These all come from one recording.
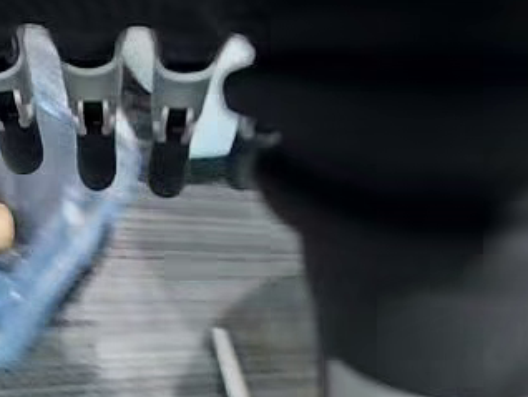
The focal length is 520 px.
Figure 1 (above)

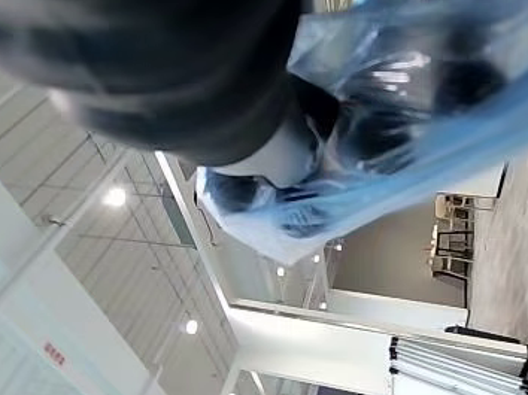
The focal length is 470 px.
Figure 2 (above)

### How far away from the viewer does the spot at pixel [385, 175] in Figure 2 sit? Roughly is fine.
The spot at pixel [385, 175] in Figure 2 appears at a camera distance of 4 inches.

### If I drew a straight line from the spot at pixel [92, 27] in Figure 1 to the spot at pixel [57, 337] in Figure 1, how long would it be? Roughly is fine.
The spot at pixel [57, 337] in Figure 1 lies at a distance from the spot at pixel [92, 27] in Figure 1 of about 22 inches.

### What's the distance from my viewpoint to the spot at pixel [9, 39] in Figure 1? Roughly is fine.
The distance from the camera to the spot at pixel [9, 39] in Figure 1 comes out to 4 inches.

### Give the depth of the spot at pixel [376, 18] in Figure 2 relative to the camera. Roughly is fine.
Relative to the camera, the spot at pixel [376, 18] in Figure 2 sits at a depth of 4 inches.

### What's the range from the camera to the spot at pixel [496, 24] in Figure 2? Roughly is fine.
The depth of the spot at pixel [496, 24] in Figure 2 is 4 inches.

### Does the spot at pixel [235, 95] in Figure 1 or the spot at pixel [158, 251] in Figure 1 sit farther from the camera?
For the spot at pixel [235, 95] in Figure 1 versus the spot at pixel [158, 251] in Figure 1, the deeper object is the spot at pixel [158, 251] in Figure 1.

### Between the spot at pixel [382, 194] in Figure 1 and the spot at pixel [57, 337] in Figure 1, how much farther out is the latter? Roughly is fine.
The difference in camera distance, the spot at pixel [57, 337] in Figure 1 minus the spot at pixel [382, 194] in Figure 1, is 20 inches.

